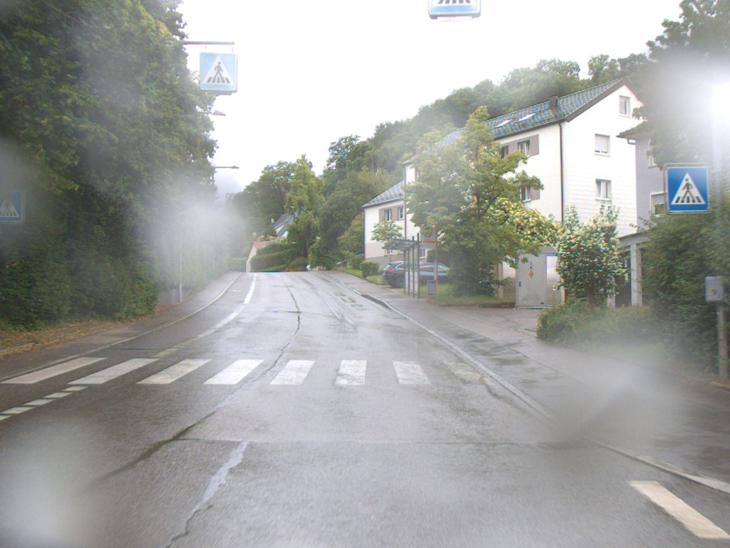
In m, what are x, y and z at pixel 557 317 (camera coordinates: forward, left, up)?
(20.43, -4.43, -0.96)

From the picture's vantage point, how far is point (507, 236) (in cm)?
3970

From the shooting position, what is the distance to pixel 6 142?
61.6 ft

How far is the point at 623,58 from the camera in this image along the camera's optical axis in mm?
12274

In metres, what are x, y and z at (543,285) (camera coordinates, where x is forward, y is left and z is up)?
(42.37, -8.51, -0.51)

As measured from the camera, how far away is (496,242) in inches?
1525

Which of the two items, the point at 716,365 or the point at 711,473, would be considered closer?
the point at 711,473

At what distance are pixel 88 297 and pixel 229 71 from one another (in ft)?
27.1

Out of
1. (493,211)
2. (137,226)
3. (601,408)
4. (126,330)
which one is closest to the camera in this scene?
(601,408)

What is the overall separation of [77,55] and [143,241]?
1375 cm

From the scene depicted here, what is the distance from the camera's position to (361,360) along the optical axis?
17.2 meters

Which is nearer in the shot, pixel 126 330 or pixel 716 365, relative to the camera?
pixel 716 365

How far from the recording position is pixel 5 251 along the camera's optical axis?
1958cm

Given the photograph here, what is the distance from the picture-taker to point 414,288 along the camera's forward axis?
148 feet

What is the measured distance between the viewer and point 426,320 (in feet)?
100

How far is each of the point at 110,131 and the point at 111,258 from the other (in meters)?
5.36

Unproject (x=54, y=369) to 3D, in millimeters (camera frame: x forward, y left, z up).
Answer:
(15349, 5176, -1524)

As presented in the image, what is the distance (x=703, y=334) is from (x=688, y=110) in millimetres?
25999

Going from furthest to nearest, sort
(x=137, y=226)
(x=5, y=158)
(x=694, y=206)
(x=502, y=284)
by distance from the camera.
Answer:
1. (x=502, y=284)
2. (x=137, y=226)
3. (x=5, y=158)
4. (x=694, y=206)

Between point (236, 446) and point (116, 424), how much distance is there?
207 cm

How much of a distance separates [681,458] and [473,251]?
110ft

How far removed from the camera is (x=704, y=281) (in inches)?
500

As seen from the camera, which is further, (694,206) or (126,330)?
(126,330)
